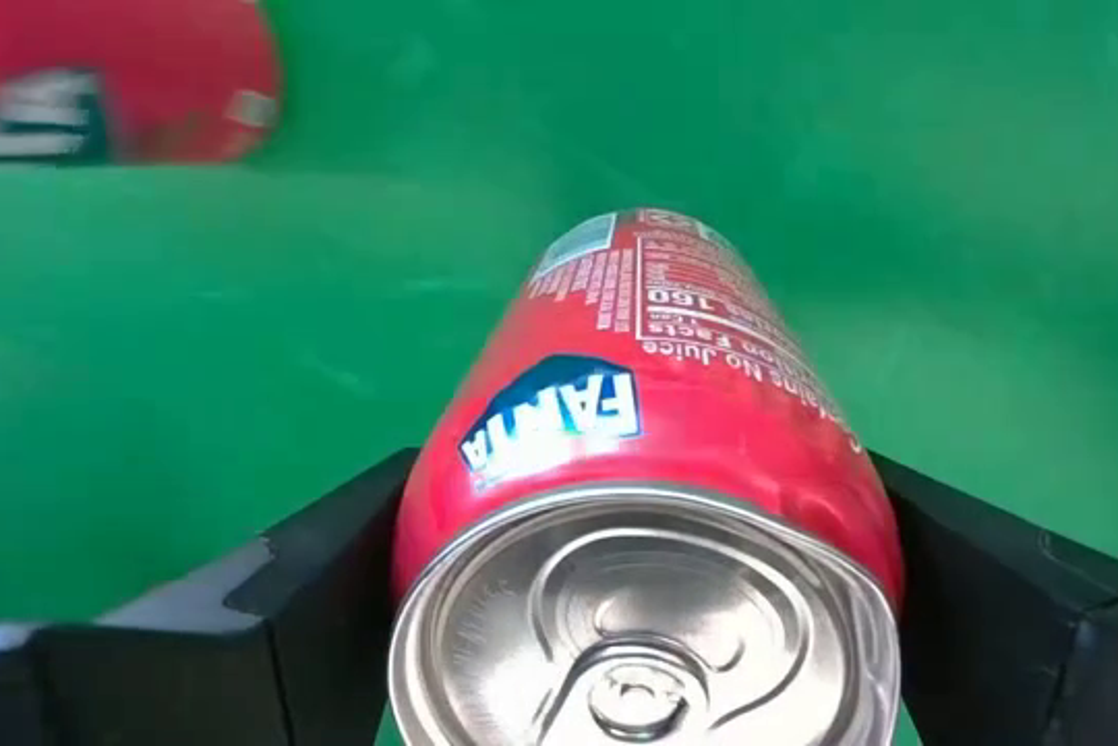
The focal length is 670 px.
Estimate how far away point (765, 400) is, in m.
0.078
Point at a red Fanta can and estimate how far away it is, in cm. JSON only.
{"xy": [649, 566], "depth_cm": 7.1}
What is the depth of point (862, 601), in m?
0.070
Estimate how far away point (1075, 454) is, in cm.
21.5
